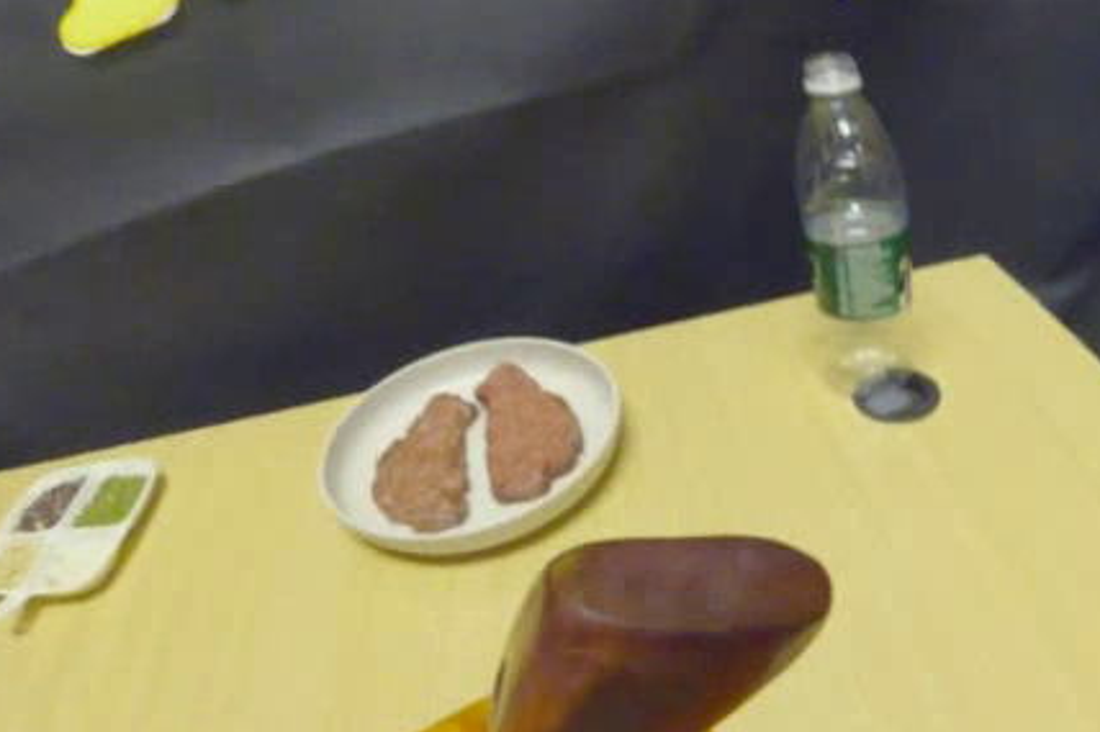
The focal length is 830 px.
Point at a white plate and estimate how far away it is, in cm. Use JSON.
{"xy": [456, 368], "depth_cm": 61.0}
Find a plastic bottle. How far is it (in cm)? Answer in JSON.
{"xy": [844, 155], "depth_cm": 42.1}
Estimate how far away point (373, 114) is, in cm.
64.0
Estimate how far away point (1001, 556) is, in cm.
35.2
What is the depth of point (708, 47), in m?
0.617
